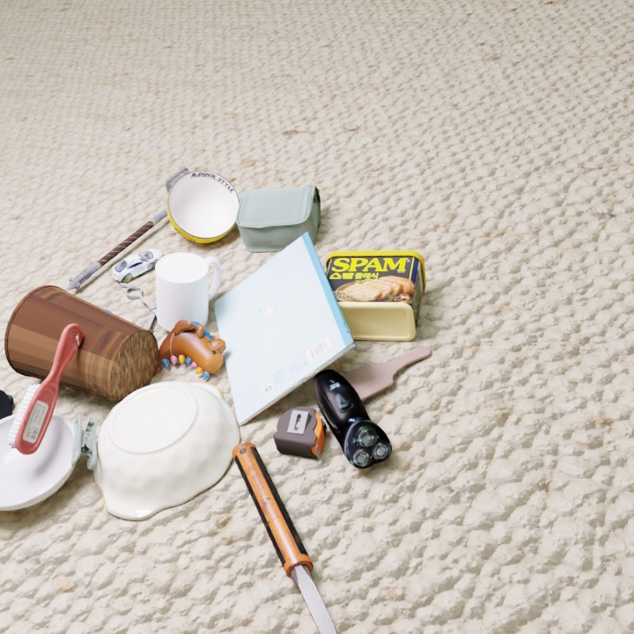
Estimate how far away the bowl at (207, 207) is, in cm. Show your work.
Opposite edges: (166, 206), (239, 206)
Actual size across the view ~ 12.0 cm
Apparent size = 239 - 166 = 73 px
Focal length ~ 810 px
Depth = focal length * actual size / apparent size = 810 * 12.0 / 73 = 133.2 cm
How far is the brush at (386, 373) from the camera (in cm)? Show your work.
Opposite edges: (352, 386), (431, 350)
Actual size across the view ~ 11.0 cm
Apparent size = sqrt((431 - 352)**2 + (386 - 350)**2) = 87 px
Depth = focal length * actual size / apparent size = 810 * 11.0 / 87 = 102.4 cm
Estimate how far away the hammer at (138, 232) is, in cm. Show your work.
Opposite edges: (189, 171), (73, 290)
Actual size across the view ~ 27.9 cm
Apparent size = sqrt((189 - 73)**2 + (290 - 171)**2) = 166 px
Depth = focal length * actual size / apparent size = 810 * 27.9 / 166 = 136.1 cm
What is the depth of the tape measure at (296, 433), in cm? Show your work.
Opposite edges: (301, 406), (301, 457)
Actual size across the view ~ 6.0 cm
Apparent size = 457 - 406 = 51 px
Depth = focal length * actual size / apparent size = 810 * 6.0 / 51 = 95.3 cm
